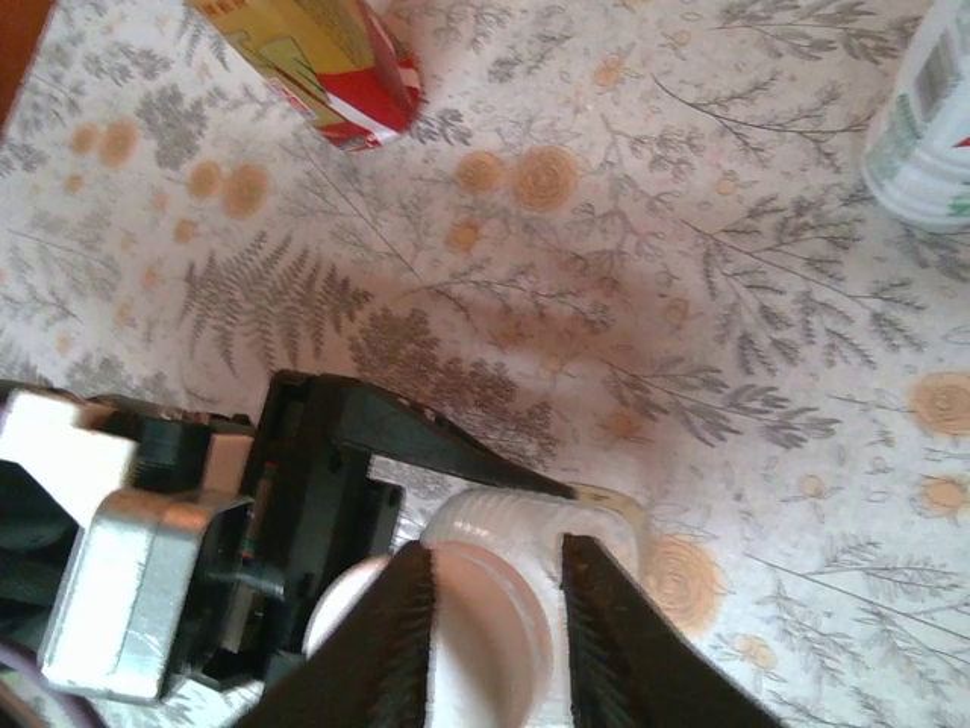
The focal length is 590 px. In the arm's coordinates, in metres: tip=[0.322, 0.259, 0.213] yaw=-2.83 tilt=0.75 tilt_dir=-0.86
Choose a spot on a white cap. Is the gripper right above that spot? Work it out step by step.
White cap: at (490, 607)
Going straight down, the gripper lands at: (642, 519)
Offset right in the picture ≈ -0.004 m
Offset up in the picture ≈ -0.007 m
Picture right, in the arm's axes = (cos(yaw), sin(yaw)) = (cos(-2.83), sin(-2.83)) = (-0.952, -0.307)
Picture up, in the arm's axes = (-sin(yaw), cos(yaw)) = (0.307, -0.952)
Move = offset right × picture right + offset up × picture up = -0.004 × (-0.952, -0.307) + (-0.007) × (0.307, -0.952) = (0.002, 0.008) m
New position = tip + move = (0.322, 0.259) + (0.002, 0.008) = (0.324, 0.267) m
Distance to move = √(0.002² + 0.008²) = 0.008 m
Lined up (within 0.02 m)? 0.008 < 0.02, so yes
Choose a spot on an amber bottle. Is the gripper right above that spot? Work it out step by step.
Amber bottle: at (328, 59)
Going straight down, the gripper lands at: (642, 519)
Offset right in the picture ≈ -0.129 m
Offset up in the picture ≈ 0.226 m
Picture right, in the arm's axes = (cos(yaw), sin(yaw)) = (cos(-2.83), sin(-2.83)) = (-0.952, -0.307)
Picture up, in the arm's axes = (-sin(yaw), cos(yaw)) = (0.307, -0.952)
Move = offset right × picture right + offset up × picture up = -0.129 × (-0.952, -0.307) + 0.226 × (0.307, -0.952) = (0.192, -0.176) m
New position = tip + move = (0.322, 0.259) + (0.192, -0.176) = (0.514, 0.083) m
Distance to move = √(0.192² + (-0.176)²) = 0.260 m
Lined up (within 0.02 m)? 0.260 ≥ 0.02, so no
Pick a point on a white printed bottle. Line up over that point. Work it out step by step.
White printed bottle: at (928, 129)
Going straight down, the gripper lands at: (642, 519)
Offset right in the picture ≈ 0.115 m
Offset up in the picture ≈ 0.135 m
Picture right, in the arm's axes = (cos(yaw), sin(yaw)) = (cos(-2.83), sin(-2.83)) = (-0.952, -0.307)
Picture up, in the arm's axes = (-sin(yaw), cos(yaw)) = (0.307, -0.952)
Move = offset right × picture right + offset up × picture up = 0.115 × (-0.952, -0.307) + 0.135 × (0.307, -0.952) = (-0.068, -0.164) m
New position = tip + move = (0.322, 0.259) + (-0.068, -0.164) = (0.254, 0.095) m
Distance to move = √((-0.068)² + (-0.164)²) = 0.178 m
Lined up before the move (within 0.02 m)? 0.178 ≥ 0.02, so no
